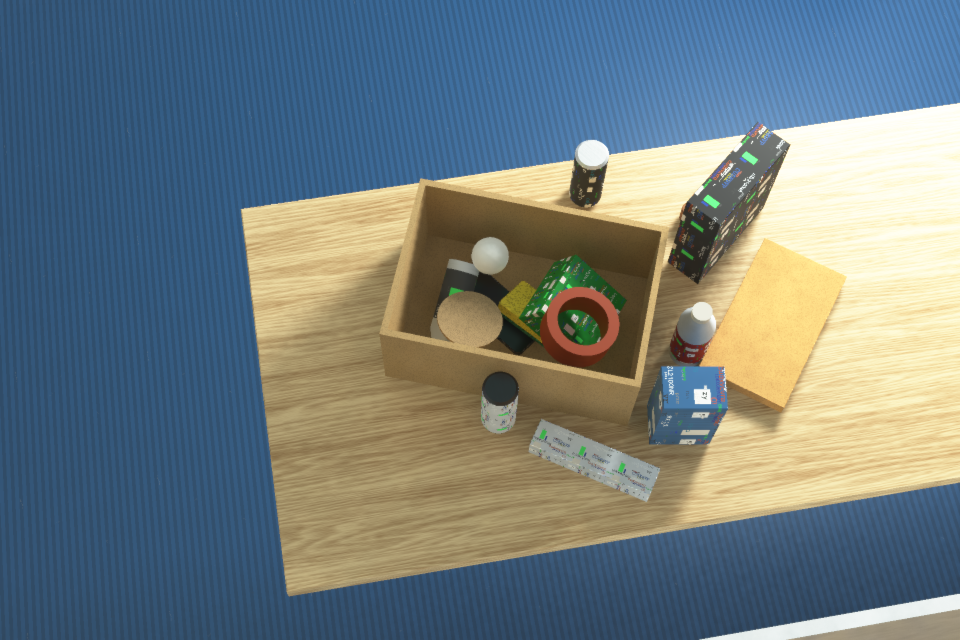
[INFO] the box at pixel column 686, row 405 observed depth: 1.95 meters
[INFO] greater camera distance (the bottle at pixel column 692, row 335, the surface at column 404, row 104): the surface at column 404, row 104
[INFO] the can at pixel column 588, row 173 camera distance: 2.15 meters
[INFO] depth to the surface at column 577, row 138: 3.17 meters
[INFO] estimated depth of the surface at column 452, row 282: 2.11 meters
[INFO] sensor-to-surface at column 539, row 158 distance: 3.14 meters
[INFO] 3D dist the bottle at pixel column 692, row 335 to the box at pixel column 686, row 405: 0.14 meters
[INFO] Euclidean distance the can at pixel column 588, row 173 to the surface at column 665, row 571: 0.99 meters
